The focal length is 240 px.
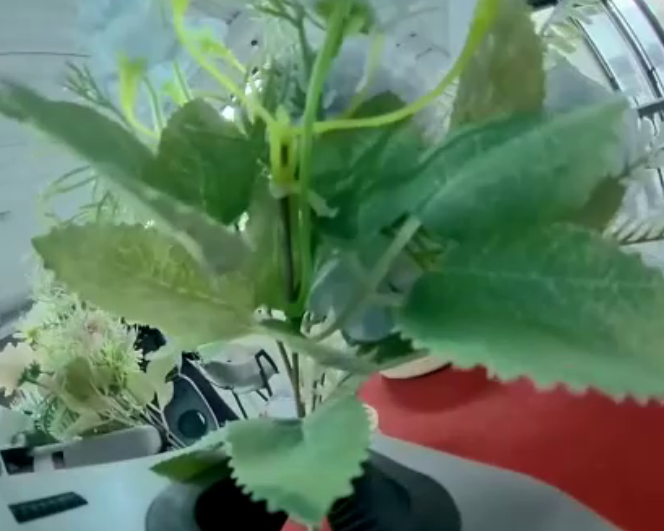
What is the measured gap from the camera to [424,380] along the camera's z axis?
1.236 feet

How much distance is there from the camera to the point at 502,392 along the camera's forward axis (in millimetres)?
269

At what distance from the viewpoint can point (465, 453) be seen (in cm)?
21.1

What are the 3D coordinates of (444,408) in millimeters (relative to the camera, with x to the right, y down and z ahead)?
(163, 195, 296)

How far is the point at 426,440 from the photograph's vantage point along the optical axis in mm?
256

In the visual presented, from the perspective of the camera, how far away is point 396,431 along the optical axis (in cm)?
29.5

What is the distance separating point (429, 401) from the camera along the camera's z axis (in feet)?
1.058

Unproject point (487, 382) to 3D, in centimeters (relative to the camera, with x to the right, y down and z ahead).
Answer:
(22.8, 15.9, 29.9)

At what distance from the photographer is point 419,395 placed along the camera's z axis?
347mm

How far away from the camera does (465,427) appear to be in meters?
0.247

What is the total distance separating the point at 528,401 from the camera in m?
0.230

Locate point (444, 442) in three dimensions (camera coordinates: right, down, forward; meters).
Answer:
(0.143, 0.210, 0.241)
